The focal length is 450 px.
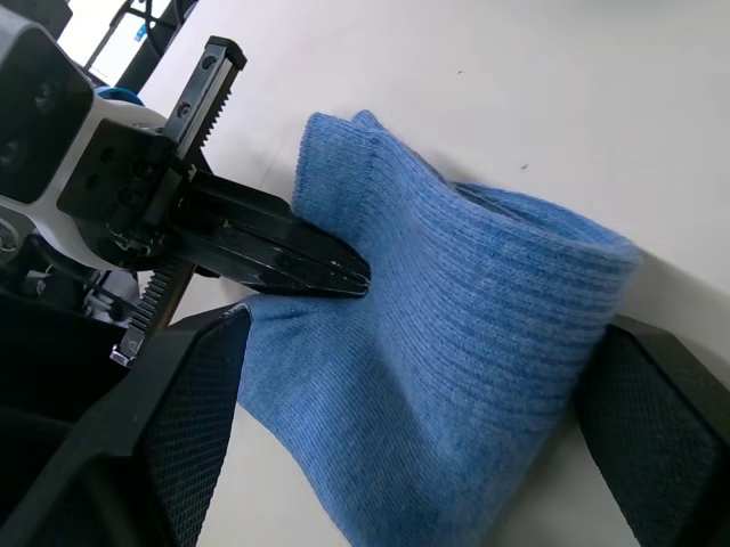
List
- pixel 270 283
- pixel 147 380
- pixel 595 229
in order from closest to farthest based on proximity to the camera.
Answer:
pixel 147 380
pixel 595 229
pixel 270 283

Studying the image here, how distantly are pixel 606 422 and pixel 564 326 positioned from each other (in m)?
0.020

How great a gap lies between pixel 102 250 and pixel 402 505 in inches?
5.51

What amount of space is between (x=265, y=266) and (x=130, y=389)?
0.088 metres

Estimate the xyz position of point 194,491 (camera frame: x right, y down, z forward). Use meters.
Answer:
(-0.027, 0.035, 0.071)

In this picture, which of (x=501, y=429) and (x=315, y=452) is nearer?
(x=501, y=429)

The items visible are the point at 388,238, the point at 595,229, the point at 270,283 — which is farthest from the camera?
the point at 270,283

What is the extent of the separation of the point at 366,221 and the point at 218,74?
0.095 metres

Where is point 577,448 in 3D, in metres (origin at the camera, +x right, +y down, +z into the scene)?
(0.042, 0.035, 0.087)

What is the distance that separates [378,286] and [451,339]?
41 mm

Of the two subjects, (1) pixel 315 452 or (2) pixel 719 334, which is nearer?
(2) pixel 719 334

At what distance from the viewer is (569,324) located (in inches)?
2.91

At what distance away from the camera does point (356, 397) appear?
105mm

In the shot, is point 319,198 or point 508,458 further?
point 319,198

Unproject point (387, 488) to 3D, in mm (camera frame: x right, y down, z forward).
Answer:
(5, 43, 89)

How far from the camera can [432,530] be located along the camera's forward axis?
8.4cm

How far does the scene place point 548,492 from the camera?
0.087m

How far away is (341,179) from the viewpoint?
0.125 meters

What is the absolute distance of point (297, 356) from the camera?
12.9cm

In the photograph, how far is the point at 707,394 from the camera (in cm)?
6.3

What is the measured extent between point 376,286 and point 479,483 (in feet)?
0.191

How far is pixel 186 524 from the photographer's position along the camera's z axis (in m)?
0.068

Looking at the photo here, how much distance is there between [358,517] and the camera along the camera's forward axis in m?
0.089
